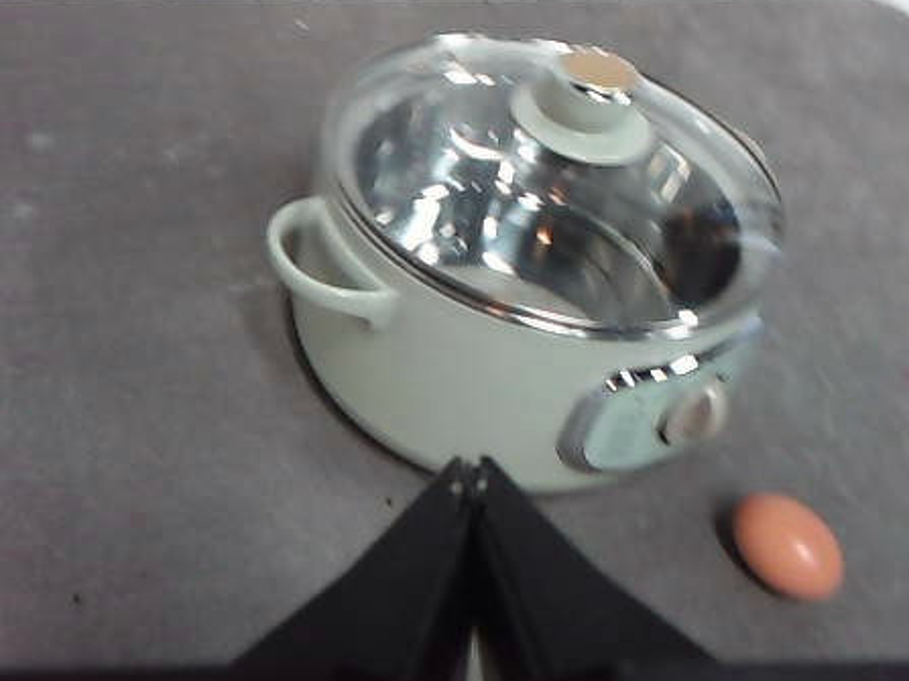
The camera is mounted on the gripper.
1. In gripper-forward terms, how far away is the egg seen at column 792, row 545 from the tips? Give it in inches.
10.9in or so.
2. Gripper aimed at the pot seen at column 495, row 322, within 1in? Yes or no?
No.
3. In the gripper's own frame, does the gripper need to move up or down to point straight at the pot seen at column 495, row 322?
Move down.
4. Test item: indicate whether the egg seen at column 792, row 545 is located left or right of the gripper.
My answer: right.
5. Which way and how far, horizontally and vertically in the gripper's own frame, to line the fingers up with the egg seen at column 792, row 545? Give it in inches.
Move 6.3in to the right and 8.1in down.
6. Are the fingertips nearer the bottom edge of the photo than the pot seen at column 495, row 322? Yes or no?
Yes.
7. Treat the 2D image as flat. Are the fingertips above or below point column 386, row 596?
The fingertips appear above point column 386, row 596 in the 2D image.
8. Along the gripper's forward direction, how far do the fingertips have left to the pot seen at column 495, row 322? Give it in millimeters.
Roughly 238mm.
